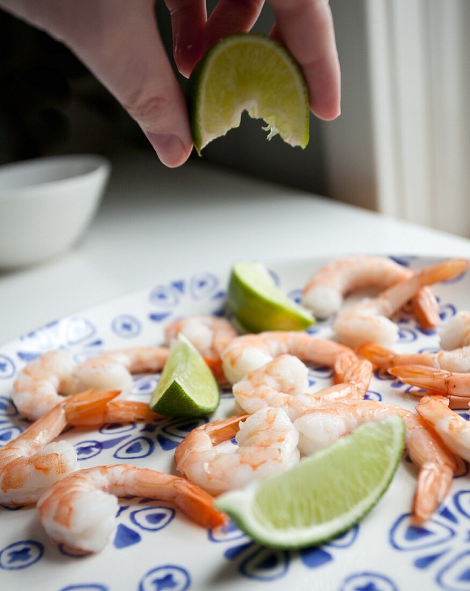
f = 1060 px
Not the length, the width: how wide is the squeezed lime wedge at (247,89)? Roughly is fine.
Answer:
4 centimetres
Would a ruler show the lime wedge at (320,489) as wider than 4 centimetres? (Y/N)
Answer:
N
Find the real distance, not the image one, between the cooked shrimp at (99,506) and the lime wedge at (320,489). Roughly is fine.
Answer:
7 centimetres
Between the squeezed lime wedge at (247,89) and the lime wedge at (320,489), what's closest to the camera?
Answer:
The lime wedge
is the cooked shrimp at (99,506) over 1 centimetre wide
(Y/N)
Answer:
Y
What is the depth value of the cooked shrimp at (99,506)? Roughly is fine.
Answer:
32 centimetres
